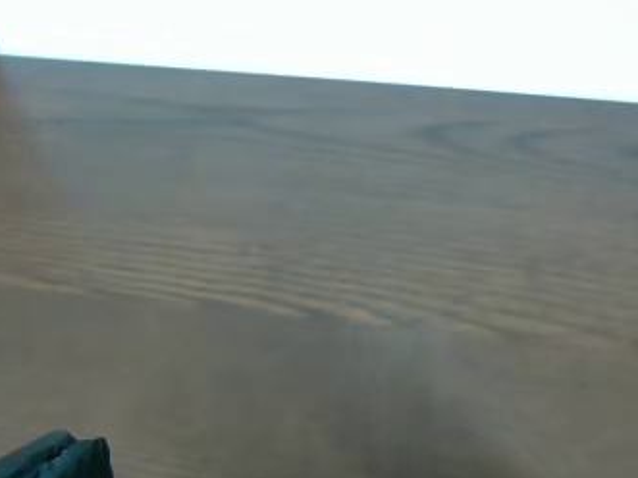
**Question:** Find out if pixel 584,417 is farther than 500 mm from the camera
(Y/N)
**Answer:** N

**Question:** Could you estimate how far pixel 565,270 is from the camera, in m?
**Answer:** Roughly 0.451 m from the viewpoint.

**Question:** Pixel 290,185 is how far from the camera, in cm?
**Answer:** The depth is 55.1 cm.

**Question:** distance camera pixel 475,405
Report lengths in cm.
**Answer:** It's about 37.0 cm away.

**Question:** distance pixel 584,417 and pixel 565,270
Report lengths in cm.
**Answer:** Straight line: 12.8 cm.

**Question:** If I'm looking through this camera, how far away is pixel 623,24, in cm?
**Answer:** It's 59.0 cm away.

